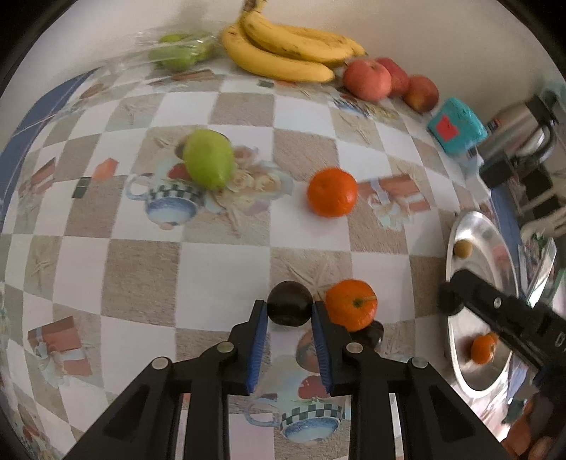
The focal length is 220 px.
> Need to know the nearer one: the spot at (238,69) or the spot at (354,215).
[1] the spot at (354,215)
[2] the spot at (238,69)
1
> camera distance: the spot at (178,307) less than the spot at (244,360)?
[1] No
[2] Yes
1
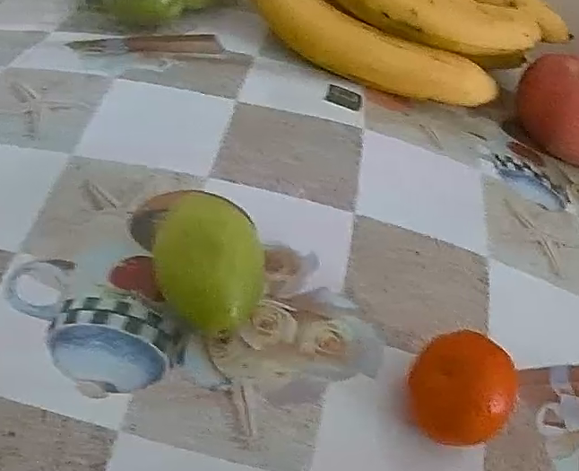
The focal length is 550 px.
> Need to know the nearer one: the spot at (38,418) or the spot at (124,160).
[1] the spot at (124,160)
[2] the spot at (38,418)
2
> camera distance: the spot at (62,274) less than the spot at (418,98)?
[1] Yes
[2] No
1
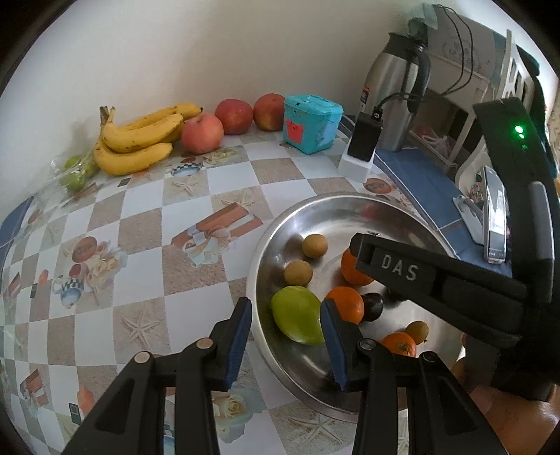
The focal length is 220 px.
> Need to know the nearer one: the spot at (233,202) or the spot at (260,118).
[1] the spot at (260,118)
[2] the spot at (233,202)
2
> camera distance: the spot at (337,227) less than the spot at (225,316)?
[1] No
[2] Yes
1
